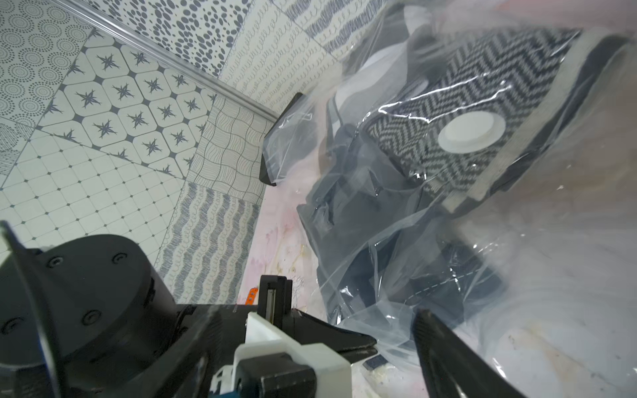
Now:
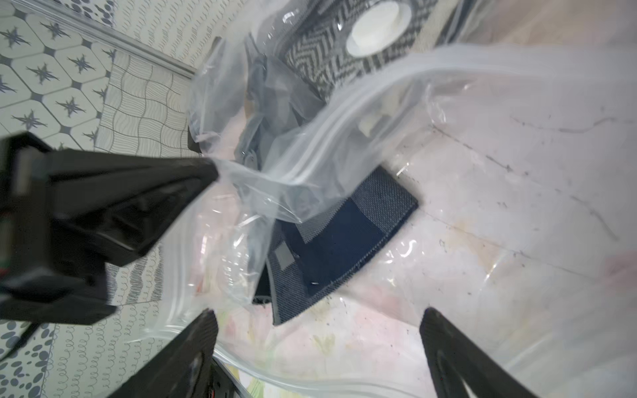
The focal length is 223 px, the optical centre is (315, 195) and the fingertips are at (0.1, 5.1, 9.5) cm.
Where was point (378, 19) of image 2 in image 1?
[469, 125]
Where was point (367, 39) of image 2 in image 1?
[459, 139]
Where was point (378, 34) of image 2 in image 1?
[469, 138]
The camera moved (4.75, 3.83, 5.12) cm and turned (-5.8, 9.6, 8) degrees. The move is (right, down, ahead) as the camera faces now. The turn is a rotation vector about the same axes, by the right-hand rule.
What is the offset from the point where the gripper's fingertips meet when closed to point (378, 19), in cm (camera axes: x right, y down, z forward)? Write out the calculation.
Same point in image 1: (469, 125)
Lens distortion: small, but non-square pixels can throw off triangulation
Depth by eye ≈ 18.7 cm
Right of the camera ≈ 5.3 cm
Down from the camera ≈ -13.8 cm
Offset = (right, down, depth) - fingertips = (5.3, -13.8, 18.7) - (0.1, 5.1, 9.5) = (5.2, -18.9, 9.2) cm
Is that point where the fingertips would close? no
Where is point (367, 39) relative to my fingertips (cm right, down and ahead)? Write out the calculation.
Same point in image 1: (459, 139)
Lens distortion: small, but non-square pixels can throw off triangulation
Depth by eye ≈ 19.0 cm
Right of the camera ≈ 4.4 cm
Down from the camera ≈ -12.4 cm
Offset = (right, down, depth) - fingertips = (4.4, -12.4, 19.0) - (0.1, 5.1, 9.5) = (4.3, -17.5, 9.5) cm
Is that point where the fingertips would close? no
